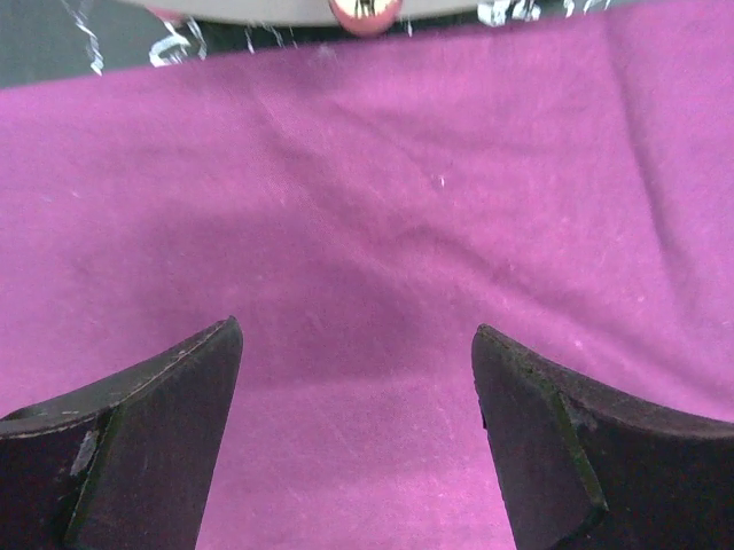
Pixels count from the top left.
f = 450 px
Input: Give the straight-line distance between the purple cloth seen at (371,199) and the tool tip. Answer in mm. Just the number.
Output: 66
